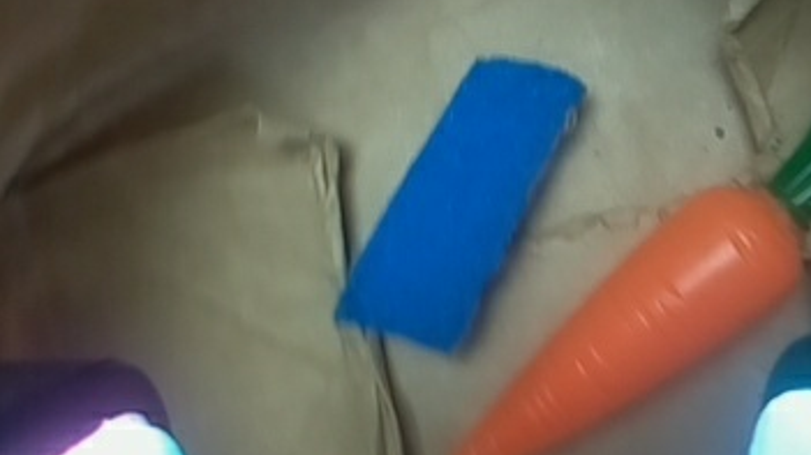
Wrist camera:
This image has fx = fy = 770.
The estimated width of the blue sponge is 1.1 inches.
